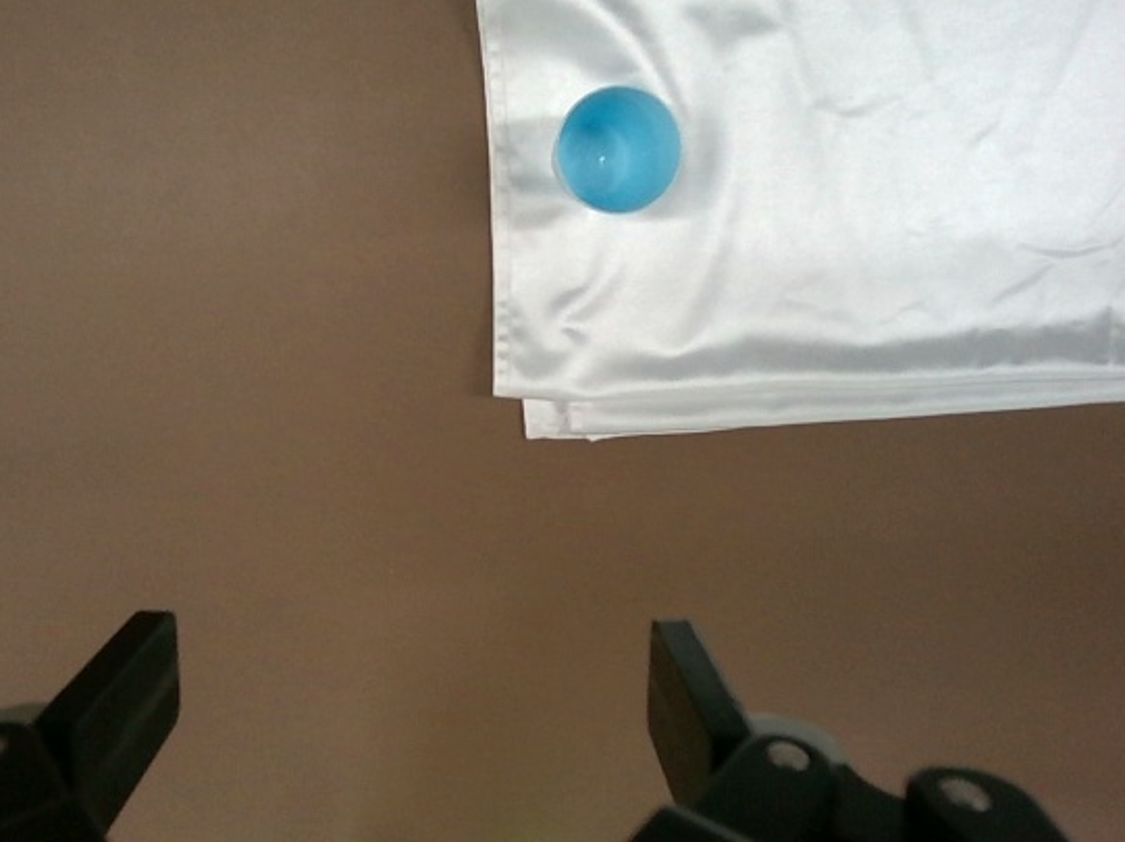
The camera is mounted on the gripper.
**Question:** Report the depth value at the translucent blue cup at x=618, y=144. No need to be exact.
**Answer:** 465 mm.

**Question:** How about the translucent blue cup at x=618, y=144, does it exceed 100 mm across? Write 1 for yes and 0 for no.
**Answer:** 0

